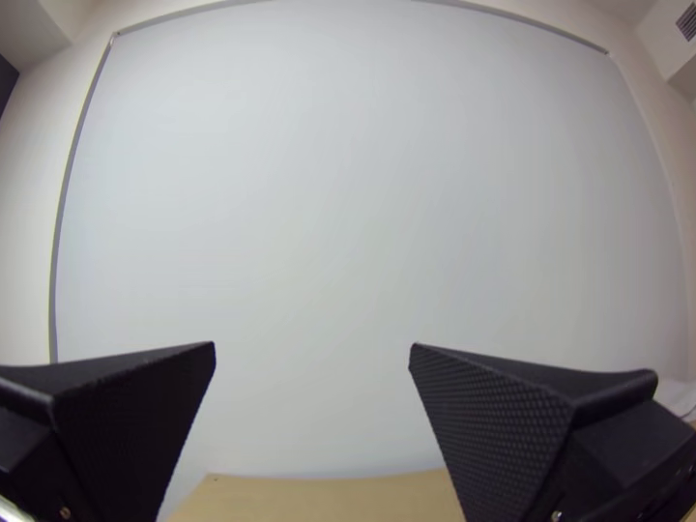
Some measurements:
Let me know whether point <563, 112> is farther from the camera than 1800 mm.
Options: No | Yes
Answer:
No
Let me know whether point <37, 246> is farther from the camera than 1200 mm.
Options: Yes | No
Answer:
No
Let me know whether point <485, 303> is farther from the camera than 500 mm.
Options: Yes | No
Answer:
Yes
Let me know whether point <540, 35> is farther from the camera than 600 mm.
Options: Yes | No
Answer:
Yes
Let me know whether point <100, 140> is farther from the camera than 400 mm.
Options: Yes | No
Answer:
Yes
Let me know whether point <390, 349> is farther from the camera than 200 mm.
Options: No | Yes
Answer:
Yes
